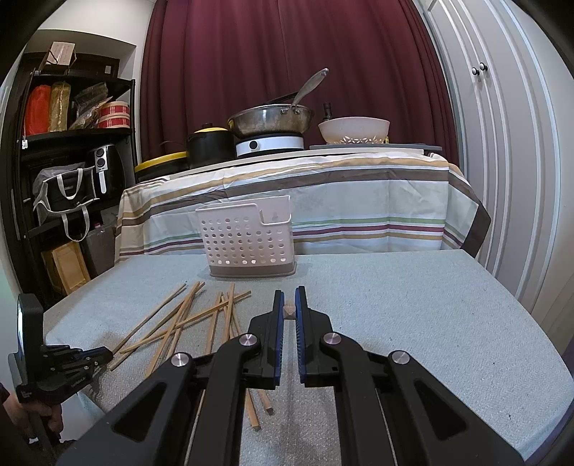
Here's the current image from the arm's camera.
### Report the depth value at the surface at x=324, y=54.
79.5cm

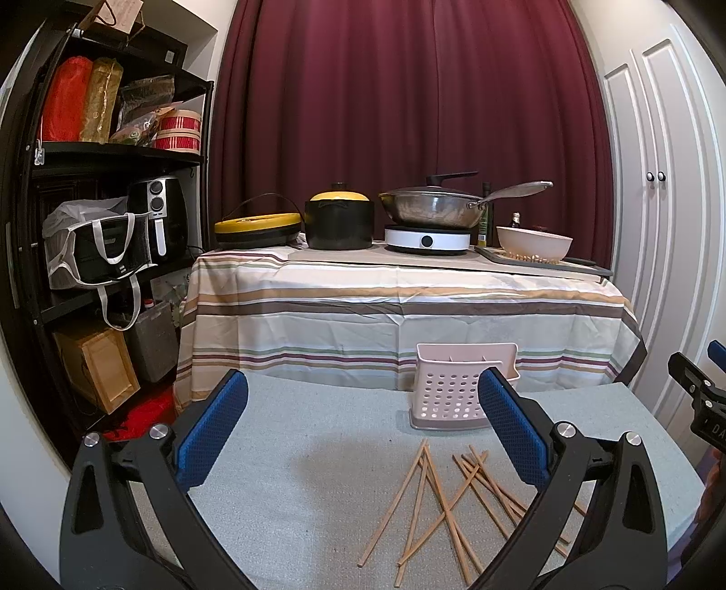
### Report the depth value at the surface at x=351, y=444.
41.3cm

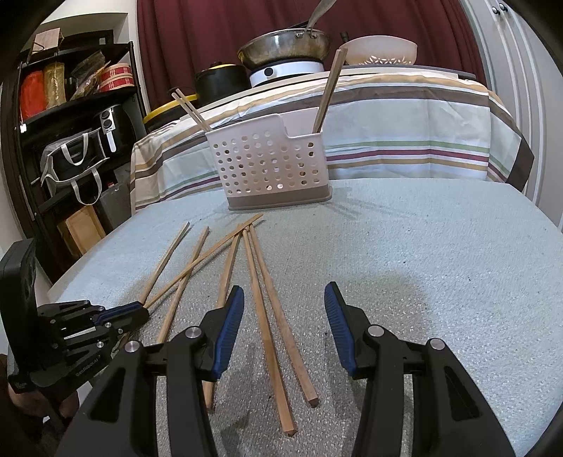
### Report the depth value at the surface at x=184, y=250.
28.6cm

